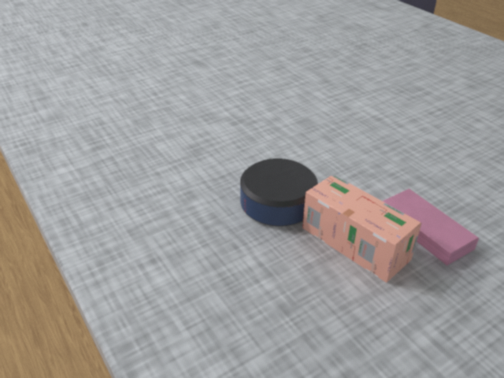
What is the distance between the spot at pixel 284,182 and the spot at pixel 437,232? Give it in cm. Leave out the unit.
16.4

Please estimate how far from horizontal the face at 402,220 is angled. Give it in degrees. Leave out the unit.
0

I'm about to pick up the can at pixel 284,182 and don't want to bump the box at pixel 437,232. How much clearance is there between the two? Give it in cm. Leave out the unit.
7.0

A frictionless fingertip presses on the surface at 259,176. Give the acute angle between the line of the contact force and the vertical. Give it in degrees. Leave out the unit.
0

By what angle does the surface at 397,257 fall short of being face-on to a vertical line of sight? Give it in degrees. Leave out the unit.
90

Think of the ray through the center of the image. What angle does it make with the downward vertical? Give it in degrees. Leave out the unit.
52

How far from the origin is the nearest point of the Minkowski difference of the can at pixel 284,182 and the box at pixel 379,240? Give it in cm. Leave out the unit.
0.4

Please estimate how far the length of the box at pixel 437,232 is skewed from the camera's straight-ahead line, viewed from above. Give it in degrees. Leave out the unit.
33

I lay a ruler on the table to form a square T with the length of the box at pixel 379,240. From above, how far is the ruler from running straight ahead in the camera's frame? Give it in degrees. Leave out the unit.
46

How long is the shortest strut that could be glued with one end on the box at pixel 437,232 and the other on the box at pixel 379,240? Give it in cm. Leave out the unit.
2.4

